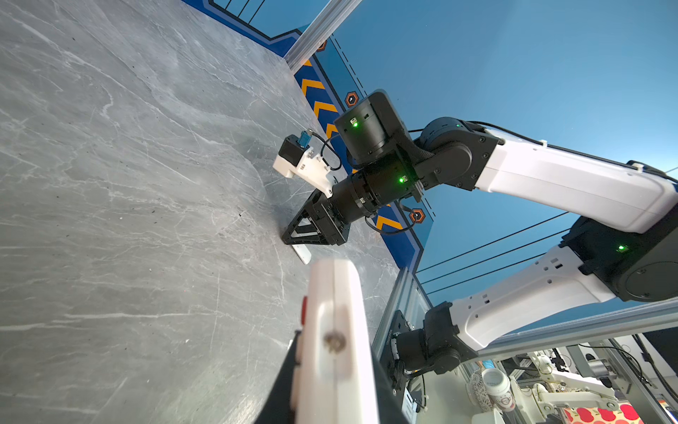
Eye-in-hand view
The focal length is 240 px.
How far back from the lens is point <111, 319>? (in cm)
Around 18.7 cm
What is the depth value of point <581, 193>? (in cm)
Around 26.1 cm
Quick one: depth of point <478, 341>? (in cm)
Around 38.7 cm
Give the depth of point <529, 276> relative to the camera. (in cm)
Around 34.9 cm
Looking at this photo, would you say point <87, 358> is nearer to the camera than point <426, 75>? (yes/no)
Yes
